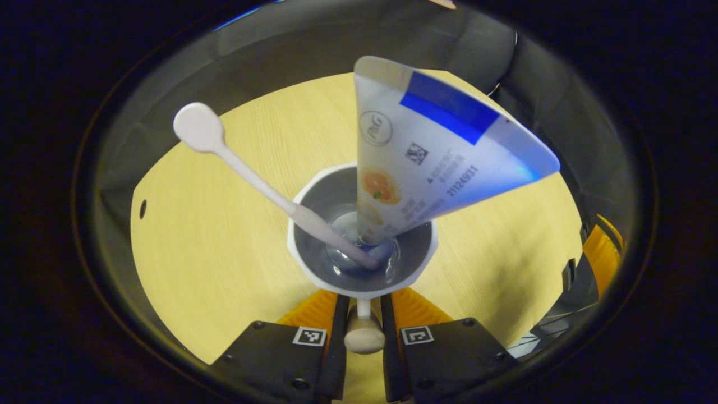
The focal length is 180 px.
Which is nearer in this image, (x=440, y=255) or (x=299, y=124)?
(x=440, y=255)

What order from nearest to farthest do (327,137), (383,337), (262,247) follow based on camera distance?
(383,337) → (262,247) → (327,137)

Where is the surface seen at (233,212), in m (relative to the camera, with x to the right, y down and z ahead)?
(-0.156, 0.009, 0.181)

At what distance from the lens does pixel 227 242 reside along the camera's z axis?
0.169 metres

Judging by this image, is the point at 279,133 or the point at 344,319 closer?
the point at 344,319

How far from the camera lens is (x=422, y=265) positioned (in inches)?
3.26

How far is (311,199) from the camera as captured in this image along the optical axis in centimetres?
9.5

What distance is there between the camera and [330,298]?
11.0 centimetres

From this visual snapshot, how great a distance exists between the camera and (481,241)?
17.8 centimetres

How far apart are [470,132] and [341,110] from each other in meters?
0.265

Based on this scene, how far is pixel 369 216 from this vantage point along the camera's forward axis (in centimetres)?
8.0

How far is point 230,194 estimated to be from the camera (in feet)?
0.620

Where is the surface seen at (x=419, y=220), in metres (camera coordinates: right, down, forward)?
(0.022, 0.006, 0.063)

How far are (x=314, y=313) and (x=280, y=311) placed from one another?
0.095m

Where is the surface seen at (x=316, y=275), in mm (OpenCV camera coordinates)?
(-22, 39, 81)

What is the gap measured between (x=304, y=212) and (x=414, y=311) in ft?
0.300

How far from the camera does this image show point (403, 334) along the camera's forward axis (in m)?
0.066

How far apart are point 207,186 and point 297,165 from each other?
0.495ft

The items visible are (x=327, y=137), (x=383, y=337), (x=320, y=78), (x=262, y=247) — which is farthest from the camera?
(x=320, y=78)

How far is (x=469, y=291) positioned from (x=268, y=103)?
0.458m

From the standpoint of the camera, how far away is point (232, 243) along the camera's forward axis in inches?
6.66

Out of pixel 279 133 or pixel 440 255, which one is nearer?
pixel 440 255

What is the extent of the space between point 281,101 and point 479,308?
47.8 centimetres
